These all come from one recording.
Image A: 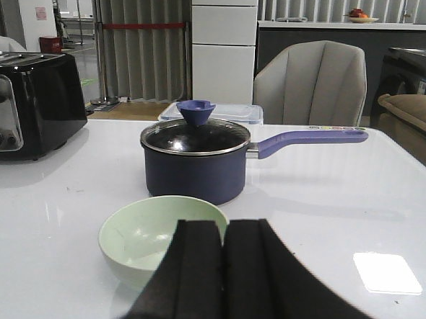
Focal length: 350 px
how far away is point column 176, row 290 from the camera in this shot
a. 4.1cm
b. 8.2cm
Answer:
b.
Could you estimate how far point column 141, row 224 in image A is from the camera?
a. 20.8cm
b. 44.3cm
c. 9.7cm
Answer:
b.
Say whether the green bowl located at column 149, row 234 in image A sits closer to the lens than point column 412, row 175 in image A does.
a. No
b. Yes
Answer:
b.
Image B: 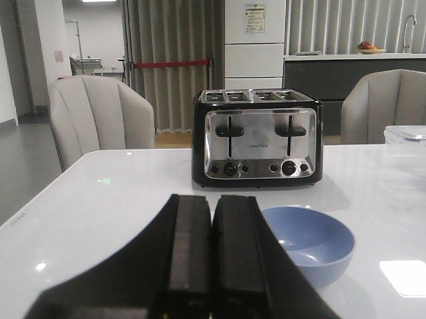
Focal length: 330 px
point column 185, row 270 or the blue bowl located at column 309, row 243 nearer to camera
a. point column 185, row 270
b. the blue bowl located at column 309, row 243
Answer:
a.
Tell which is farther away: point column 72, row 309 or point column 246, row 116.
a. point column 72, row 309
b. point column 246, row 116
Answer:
b.
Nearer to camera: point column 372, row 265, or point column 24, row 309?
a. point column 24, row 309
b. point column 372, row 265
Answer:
a.
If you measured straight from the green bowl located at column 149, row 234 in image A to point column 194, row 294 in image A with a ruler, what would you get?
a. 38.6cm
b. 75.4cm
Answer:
a.
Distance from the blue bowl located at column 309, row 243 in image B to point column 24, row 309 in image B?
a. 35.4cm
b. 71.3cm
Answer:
a.
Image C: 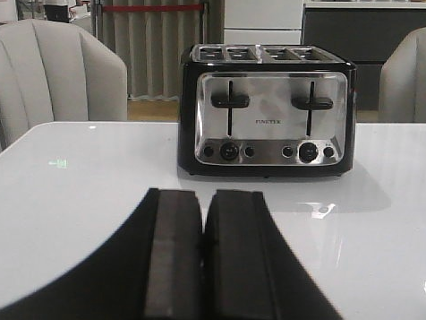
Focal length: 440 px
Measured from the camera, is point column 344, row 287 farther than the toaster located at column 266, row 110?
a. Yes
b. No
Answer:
b.
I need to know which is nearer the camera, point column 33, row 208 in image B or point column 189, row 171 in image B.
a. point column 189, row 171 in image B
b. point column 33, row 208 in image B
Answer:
b.
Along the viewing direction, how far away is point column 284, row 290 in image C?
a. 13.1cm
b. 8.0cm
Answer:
b.
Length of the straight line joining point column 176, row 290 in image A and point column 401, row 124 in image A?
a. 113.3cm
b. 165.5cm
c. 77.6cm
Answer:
b.
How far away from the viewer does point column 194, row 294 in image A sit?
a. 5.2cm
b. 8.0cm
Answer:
b.
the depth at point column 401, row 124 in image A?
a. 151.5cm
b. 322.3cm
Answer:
a.
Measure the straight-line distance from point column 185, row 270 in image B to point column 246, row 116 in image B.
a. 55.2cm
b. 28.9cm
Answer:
a.
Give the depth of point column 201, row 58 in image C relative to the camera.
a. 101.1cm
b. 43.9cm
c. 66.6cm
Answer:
c.
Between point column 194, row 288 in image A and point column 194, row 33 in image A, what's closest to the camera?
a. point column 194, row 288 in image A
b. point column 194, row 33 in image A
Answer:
a.
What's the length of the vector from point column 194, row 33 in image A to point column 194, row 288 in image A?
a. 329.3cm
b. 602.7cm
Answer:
a.
